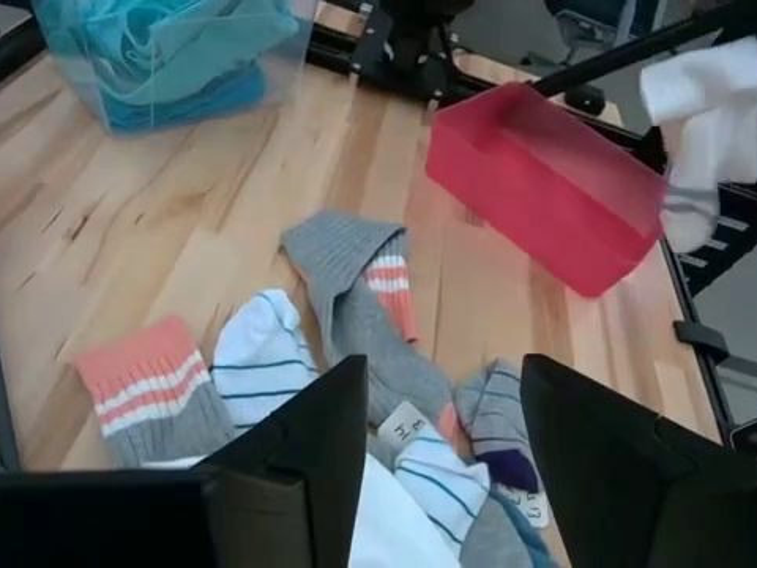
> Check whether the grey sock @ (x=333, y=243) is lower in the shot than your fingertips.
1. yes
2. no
2
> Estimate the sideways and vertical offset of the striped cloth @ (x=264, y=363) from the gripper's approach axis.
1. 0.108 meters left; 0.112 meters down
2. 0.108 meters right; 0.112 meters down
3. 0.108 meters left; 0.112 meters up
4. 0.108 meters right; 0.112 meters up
1
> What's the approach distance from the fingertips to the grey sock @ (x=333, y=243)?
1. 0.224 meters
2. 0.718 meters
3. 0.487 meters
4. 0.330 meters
4
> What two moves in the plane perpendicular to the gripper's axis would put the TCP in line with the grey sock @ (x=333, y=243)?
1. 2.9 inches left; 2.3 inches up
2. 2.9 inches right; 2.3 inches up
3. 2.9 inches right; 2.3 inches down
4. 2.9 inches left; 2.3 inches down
4
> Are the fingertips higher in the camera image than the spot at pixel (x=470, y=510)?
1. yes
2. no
1
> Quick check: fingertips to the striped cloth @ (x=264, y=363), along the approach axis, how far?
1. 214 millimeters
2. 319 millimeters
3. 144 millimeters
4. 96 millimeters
1
